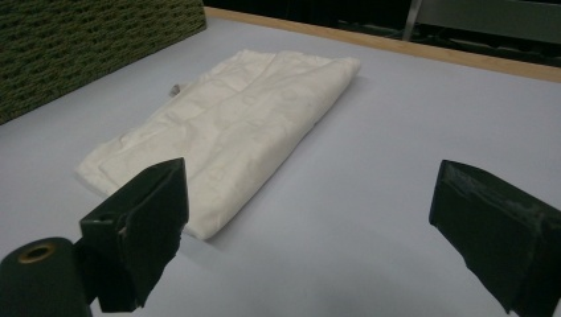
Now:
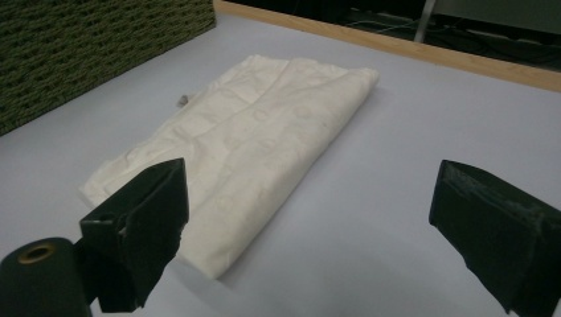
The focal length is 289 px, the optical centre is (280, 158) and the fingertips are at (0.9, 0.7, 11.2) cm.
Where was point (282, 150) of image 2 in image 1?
[270, 127]
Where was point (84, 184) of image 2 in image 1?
[78, 164]
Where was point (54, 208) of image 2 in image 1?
[50, 187]
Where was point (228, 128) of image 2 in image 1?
[218, 112]
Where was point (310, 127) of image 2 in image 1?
[296, 107]
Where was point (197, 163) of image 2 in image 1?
[189, 142]
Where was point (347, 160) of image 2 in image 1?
[332, 138]
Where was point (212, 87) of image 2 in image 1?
[203, 78]
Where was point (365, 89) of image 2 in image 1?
[348, 75]
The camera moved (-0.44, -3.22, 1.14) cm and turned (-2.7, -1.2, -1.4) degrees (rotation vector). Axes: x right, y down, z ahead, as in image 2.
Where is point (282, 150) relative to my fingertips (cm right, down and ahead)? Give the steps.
Match in image 1: (270, 127)
Lens distortion: small
Without the rotation = (270, 127) rotated by (2.7, 1.2, 1.4) degrees = (277, 113)
Disparity in y = 113 − 150 = -37 px
Pixels from centre = 113 − 158 = -45 px
Depth = (focal length × move down − pixels from centre × move ahead) ÷ disparity = (289 × (-3.22) − (-45) × 1.14) ÷ (-37) = (-930.58 − (-51.3)) ÷ (-37) = -879.28 ÷ (-37) = 23.8 cm
Right of the camera = (x − centre x) × depth ÷ focal length = (282 − 280) × 23.8 ÷ 289 = 0.2 cm
Down from the camera = (y − centre y) × depth ÷ focal length = (150 − 158) × 23.8 ÷ 289 = -0.7 cm
Offset = (right, down, depth) − fingertips = (0.2, -0.7, 23.8) − (0.9, 0.7, 11.2) = (-0.7, -1.4, 12.6) cm
If I closed now, would that point be between the fingertips? no
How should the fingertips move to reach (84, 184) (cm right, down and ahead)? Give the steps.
Match in image 1: (78, 164)
Lens distortion: small
Without the rotation = (78, 164) rotated by (2.7, 1.2, 1.4) degrees = (87, 146)
Disparity in y = 146 − 184 = -38 px
Pixels from centre = 146 − 158 = -12 px
Depth = (focal length × move down − pixels from centre × move ahead) ÷ disparity = (289 × (-3.22) − (-12) × 1.14) ÷ (-38) = (-930.58 − (-13.68)) ÷ (-38) = -916.9 ÷ (-38) = 24.1 cm
Right of the camera ≈ -16.5 cm
Down from the camera ≈ 2.2 cm
Offset = (right, down, depth) − fingertips = (-16.5, 2.2, 24.1) − (0.9, 0.7, 11.2) = (-17.4, 1.5, 12.9) cm
If I closed now, would that point be between the fingertips? no
